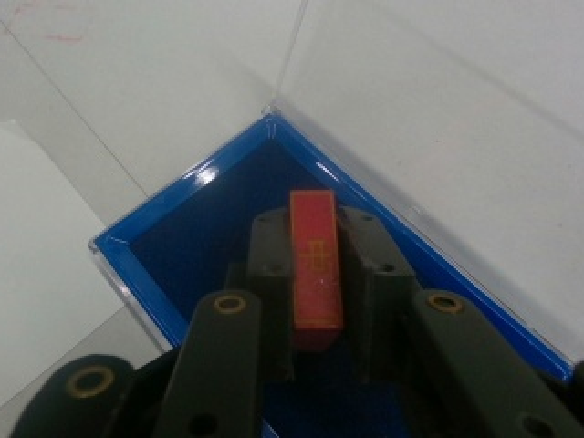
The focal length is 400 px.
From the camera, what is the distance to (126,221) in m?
0.13

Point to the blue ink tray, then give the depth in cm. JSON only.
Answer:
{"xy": [165, 302], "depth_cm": 12.4}

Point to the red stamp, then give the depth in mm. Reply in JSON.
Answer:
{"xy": [314, 269], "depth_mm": 90}

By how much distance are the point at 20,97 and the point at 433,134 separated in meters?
0.19

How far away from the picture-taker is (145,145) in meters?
0.17

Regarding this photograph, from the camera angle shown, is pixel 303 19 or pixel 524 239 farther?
pixel 303 19

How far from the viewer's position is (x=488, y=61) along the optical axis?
19.2 centimetres

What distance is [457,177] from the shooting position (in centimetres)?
16.4

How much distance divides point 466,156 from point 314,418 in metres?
0.12

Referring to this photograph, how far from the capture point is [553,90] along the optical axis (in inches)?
7.27

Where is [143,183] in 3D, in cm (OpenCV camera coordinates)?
(-6.1, -1.5, 16.1)

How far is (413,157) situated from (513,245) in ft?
0.17

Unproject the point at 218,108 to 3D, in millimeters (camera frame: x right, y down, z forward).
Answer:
(-33, -50, 178)

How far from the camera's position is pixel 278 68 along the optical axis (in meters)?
0.19

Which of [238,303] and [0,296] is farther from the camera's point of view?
[0,296]

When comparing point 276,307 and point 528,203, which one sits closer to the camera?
point 276,307

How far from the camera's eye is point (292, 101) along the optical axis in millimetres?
180

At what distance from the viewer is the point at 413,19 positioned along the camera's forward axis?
20.3 centimetres

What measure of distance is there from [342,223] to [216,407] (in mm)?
56
